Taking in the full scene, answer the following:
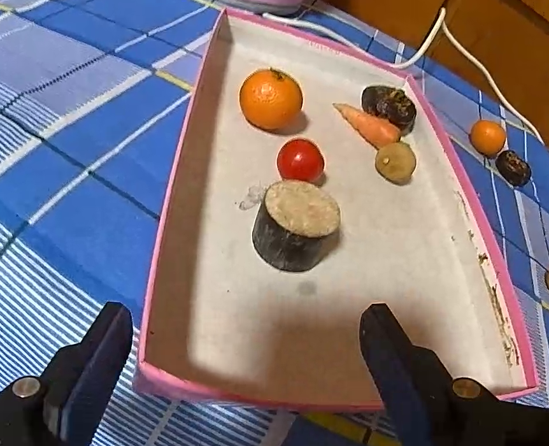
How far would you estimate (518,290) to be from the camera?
0.26 metres

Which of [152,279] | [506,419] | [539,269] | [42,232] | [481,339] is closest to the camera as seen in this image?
[506,419]

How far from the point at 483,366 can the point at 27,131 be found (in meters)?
0.29

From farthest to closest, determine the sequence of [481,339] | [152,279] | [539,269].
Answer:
1. [539,269]
2. [481,339]
3. [152,279]

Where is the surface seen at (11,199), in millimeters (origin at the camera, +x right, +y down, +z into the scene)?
(-123, -10, 154)

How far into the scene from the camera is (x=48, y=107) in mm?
199

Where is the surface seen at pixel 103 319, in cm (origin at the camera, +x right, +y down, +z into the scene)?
(-4.5, 2.6, 9.6)

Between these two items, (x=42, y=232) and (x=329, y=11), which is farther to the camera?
(x=329, y=11)

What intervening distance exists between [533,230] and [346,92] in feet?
0.75

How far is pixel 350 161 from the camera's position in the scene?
0.856 ft

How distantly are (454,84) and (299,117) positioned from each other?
0.33 metres

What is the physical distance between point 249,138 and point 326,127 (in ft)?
0.23

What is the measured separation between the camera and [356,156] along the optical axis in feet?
0.88

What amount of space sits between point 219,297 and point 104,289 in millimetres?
48

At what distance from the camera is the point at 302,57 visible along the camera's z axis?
0.33 meters

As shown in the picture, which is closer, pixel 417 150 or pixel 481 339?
pixel 481 339

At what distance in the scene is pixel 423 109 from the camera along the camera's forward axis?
31.2 cm

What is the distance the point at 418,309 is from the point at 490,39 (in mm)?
491

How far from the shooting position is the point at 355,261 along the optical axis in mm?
204

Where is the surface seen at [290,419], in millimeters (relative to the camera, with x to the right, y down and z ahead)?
(8, 79, 143)

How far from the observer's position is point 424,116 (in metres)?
0.31

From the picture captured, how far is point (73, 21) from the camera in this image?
278 mm

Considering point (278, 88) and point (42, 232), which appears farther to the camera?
point (278, 88)
